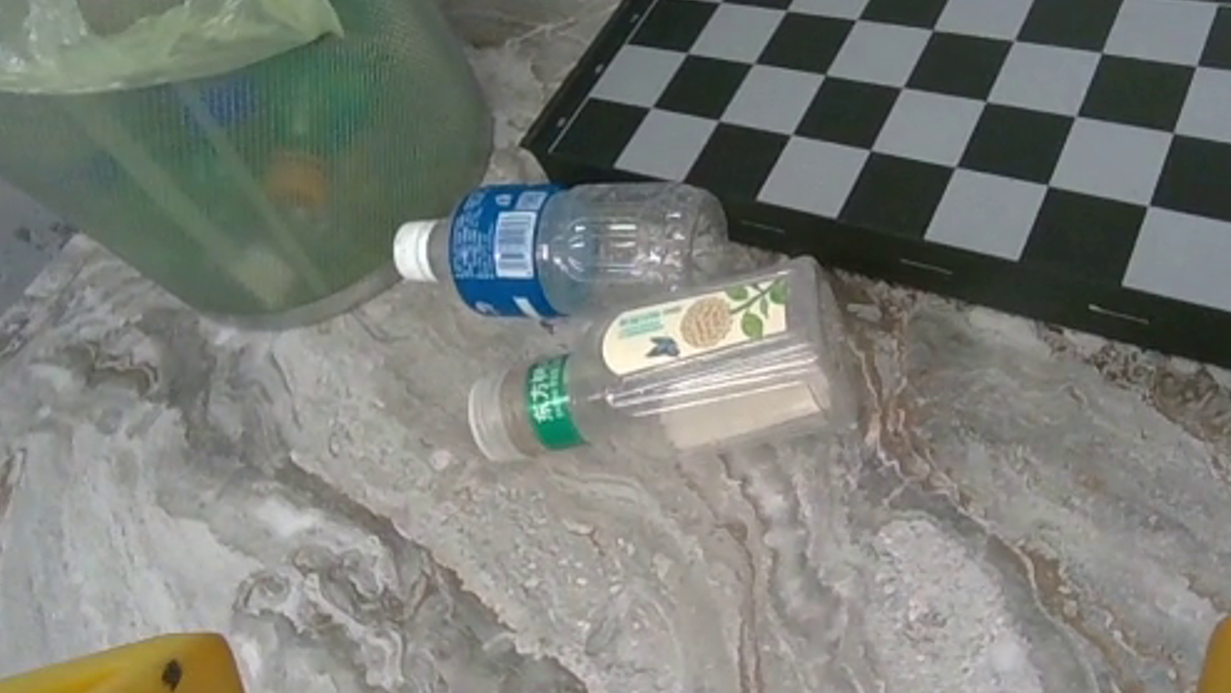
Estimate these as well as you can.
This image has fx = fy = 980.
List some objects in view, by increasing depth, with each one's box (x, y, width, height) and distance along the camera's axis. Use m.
clear plastic bottle: [468, 257, 392, 204]; 0.368 m
clear plastic bottle: [394, 182, 339, 135]; 0.439 m

